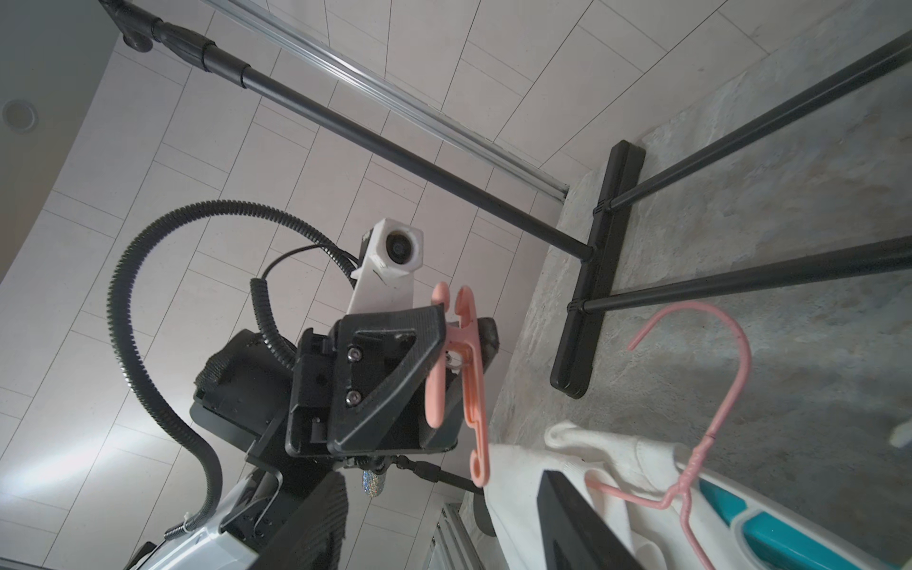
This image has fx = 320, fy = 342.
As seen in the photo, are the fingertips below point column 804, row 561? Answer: No.
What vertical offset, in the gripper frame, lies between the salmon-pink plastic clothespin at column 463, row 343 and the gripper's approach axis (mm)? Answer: Up: 7 mm.
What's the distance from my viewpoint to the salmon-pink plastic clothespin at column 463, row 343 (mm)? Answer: Roughly 146 mm.
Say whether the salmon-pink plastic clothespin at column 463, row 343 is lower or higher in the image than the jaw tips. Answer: Higher.
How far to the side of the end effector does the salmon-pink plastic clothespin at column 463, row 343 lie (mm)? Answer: Right: 9 mm.
